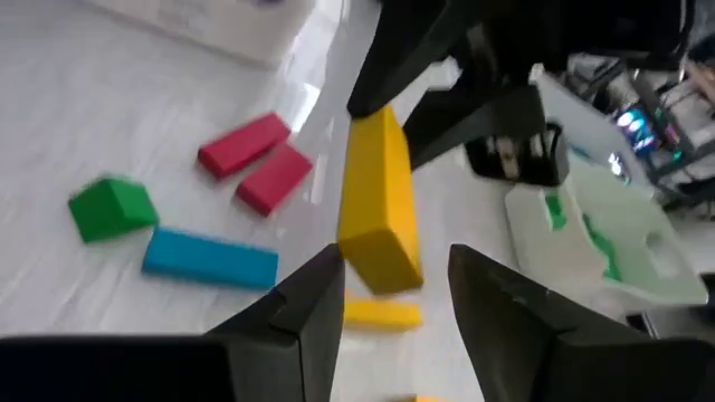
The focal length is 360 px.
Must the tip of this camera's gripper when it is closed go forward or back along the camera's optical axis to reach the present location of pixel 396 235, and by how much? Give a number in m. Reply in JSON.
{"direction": "back", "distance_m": 0.020}

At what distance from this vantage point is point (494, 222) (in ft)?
1.337

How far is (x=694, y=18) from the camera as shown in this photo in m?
0.128

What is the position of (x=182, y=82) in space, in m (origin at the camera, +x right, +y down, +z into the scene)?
(-0.139, -0.095, 0.289)

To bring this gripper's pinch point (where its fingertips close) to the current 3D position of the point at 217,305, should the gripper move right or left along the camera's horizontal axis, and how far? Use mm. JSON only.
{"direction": "left", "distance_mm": 94}

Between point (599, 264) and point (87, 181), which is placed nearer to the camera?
point (87, 181)

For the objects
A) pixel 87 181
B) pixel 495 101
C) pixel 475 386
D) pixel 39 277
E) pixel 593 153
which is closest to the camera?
pixel 495 101

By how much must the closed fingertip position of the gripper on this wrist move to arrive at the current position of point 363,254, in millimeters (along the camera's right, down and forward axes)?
(-9, -5, -16)

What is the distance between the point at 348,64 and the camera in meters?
0.420

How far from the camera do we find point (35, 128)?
0.217 meters

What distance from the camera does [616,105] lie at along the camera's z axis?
309.4 centimetres

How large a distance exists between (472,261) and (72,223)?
0.713ft

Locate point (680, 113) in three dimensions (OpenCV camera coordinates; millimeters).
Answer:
(2518, -682, 2800)

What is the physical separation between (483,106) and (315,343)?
129 millimetres

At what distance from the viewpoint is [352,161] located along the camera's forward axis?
0.114m

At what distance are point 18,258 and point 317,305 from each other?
0.646 feet

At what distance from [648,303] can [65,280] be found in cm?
52.6

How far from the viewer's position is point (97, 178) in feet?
0.722

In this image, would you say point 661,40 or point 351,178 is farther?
point 661,40

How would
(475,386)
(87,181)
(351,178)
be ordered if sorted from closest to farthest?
(351,178) → (87,181) → (475,386)

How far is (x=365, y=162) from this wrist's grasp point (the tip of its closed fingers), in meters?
0.031

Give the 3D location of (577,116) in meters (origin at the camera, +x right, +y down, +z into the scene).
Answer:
(0.330, -0.126, 0.541)

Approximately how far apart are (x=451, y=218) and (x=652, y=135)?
2981mm

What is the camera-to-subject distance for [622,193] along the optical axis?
459 millimetres

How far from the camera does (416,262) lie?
9.8 centimetres

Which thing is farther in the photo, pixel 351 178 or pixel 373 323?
pixel 373 323

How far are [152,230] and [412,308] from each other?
0.584 feet
